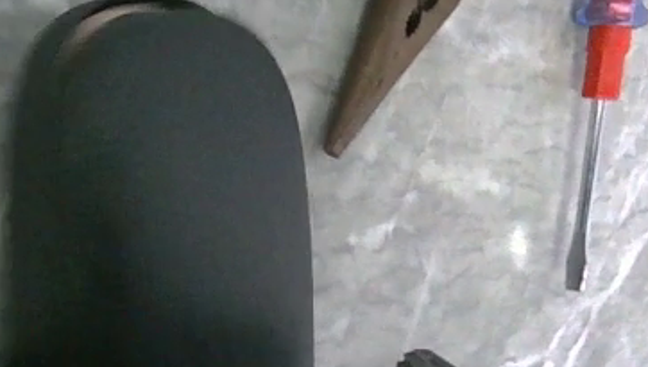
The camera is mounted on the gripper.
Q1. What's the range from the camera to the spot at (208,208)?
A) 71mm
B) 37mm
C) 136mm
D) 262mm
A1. C) 136mm

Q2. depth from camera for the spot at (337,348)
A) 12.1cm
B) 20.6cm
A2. B) 20.6cm

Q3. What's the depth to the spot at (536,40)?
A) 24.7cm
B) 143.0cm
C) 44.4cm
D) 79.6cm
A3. A) 24.7cm

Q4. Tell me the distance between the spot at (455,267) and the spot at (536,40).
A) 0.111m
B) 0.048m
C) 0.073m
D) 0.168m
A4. C) 0.073m

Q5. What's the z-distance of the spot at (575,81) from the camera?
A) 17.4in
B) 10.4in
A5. B) 10.4in

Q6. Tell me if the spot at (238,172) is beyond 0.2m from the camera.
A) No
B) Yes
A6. A) No

